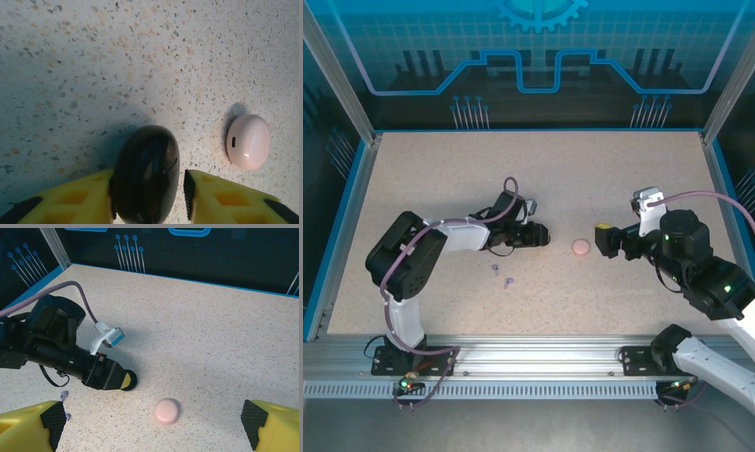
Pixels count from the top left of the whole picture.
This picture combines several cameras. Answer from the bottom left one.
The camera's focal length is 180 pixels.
Quick check: width of the pink case at (167, 410), in meters? Tell me briefly.

Edge to edge, the pink case at (167, 410) spans 0.050 meters.

Tell me how far it is between the pink case at (167, 410) and the lilac earbuds at (64, 394). Report lengths in meters. Use a full sentence.

The straight-line distance between the pink case at (167, 410) and the lilac earbuds at (64, 394) is 0.244 meters.

